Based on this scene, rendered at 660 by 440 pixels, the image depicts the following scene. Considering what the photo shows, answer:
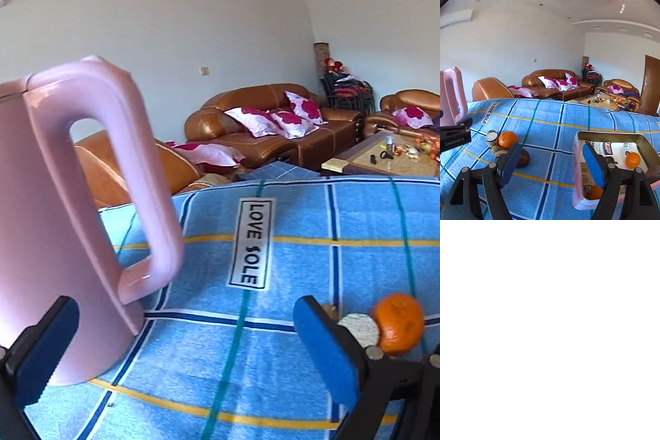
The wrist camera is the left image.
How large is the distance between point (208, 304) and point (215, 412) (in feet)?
0.308

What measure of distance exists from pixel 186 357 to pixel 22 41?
87.56 inches

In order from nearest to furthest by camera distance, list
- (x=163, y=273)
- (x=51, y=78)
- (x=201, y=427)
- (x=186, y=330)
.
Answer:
1. (x=51, y=78)
2. (x=201, y=427)
3. (x=163, y=273)
4. (x=186, y=330)

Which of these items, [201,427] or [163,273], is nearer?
[201,427]

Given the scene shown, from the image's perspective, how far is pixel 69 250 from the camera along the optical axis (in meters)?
0.138

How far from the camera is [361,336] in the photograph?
0.139 meters

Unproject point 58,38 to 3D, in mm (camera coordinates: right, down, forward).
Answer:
(-1175, -1425, 1331)

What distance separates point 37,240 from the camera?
0.120 m

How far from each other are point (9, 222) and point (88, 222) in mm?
55

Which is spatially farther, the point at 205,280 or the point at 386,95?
the point at 386,95

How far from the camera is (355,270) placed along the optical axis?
0.670 feet

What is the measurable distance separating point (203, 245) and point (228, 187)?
8.1 centimetres

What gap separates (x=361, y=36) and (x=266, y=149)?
316.9 centimetres

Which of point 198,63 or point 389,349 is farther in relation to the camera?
point 198,63

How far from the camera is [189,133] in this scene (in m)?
2.285

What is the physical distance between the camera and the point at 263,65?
109.30 inches

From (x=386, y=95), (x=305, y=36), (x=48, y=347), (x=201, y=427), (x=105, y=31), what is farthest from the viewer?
(x=305, y=36)

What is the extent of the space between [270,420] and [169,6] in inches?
110.29

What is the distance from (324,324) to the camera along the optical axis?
8.8cm

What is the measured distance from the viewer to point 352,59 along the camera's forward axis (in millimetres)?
3108

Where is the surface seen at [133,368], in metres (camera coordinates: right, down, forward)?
(-0.064, 0.115, 0.168)

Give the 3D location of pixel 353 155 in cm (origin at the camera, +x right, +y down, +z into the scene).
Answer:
(85.0, -39.7, 144.1)

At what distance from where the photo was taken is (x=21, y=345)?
0.196ft
